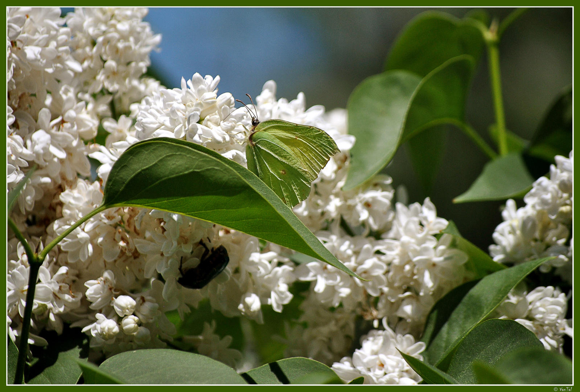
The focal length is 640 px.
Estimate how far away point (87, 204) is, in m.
0.187
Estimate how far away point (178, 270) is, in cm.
18.0
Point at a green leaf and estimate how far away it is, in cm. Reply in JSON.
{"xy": [208, 193], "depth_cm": 15.9}
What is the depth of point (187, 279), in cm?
18.0
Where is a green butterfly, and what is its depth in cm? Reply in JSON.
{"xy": [287, 155], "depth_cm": 20.1}
